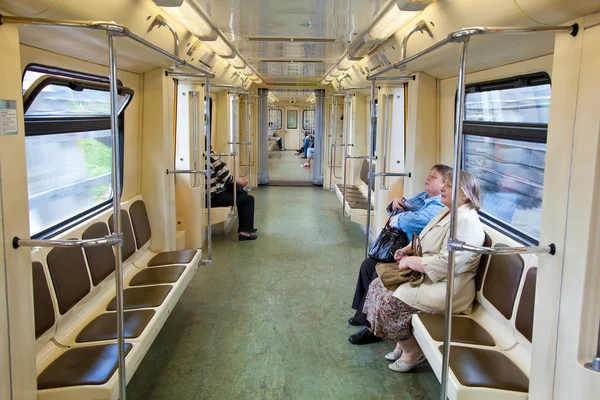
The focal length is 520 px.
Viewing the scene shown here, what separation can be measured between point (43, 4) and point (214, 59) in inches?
174

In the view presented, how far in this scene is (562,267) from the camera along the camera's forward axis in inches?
86.0

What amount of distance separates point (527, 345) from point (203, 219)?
4934 millimetres

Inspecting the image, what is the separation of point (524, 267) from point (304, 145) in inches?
755

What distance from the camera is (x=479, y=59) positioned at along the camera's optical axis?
12.1 ft

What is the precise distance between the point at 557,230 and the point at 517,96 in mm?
1752

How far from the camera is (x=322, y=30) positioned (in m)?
5.21

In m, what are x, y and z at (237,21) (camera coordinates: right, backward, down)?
(-0.57, -4.75, -1.64)

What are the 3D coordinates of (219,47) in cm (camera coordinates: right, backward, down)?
(-98, -627, -185)

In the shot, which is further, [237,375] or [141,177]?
[141,177]

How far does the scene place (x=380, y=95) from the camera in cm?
638

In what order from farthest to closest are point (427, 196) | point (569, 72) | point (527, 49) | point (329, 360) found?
point (427, 196) > point (329, 360) > point (527, 49) > point (569, 72)

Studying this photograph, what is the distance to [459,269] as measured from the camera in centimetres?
337

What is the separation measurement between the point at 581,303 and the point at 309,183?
1204 cm

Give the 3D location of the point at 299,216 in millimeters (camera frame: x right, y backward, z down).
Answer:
(-9, -9406, 301)

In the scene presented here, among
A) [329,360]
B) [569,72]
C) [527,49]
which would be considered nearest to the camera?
[569,72]

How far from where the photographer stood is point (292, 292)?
5383 millimetres

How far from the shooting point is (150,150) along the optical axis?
5188 mm

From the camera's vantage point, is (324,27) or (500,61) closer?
(500,61)

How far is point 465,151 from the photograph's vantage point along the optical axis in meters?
4.73

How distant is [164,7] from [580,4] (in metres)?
2.90

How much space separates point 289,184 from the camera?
13867 millimetres

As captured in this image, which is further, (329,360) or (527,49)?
(329,360)
